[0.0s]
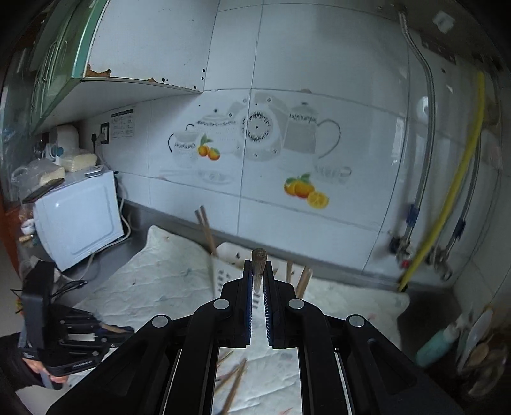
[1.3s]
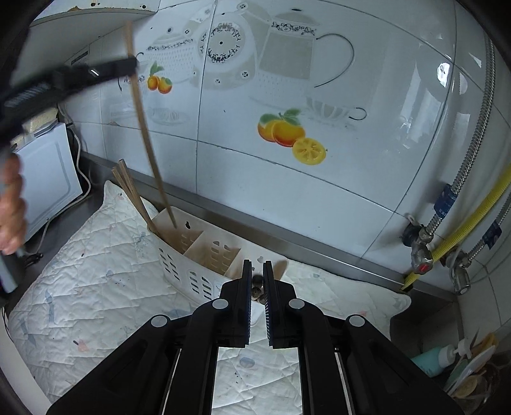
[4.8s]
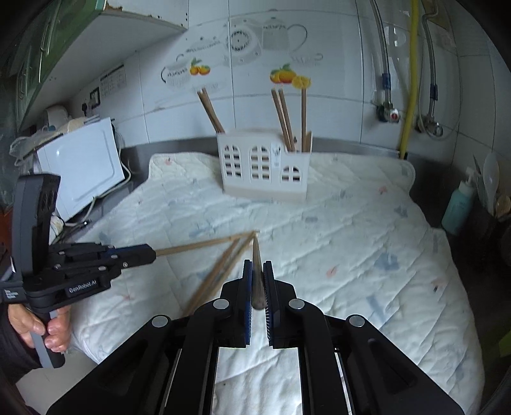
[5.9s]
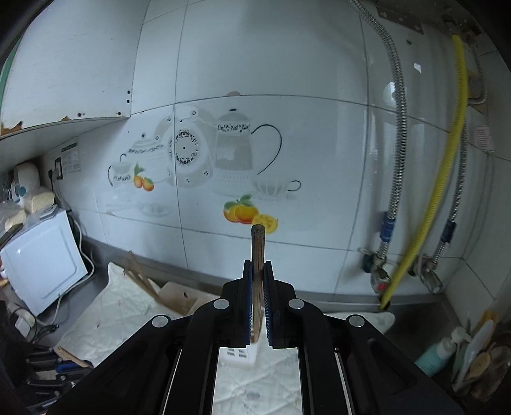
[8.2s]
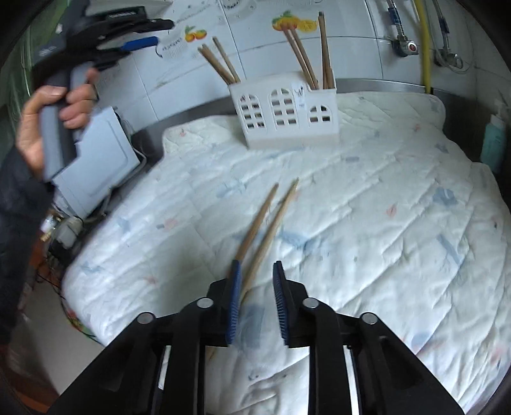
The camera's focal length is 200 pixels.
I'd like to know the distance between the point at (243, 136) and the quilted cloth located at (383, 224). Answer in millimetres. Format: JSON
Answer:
{"result_mm": 398}
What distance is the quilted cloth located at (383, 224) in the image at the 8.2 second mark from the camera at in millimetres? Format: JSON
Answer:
{"result_mm": 173}
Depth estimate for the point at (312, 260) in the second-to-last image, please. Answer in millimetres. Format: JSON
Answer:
{"result_mm": 351}
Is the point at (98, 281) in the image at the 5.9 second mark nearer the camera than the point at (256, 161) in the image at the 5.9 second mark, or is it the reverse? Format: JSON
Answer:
{"result": "point at (256, 161) in the image at the 5.9 second mark"}
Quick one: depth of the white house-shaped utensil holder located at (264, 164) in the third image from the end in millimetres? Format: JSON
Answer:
{"result_mm": 381}
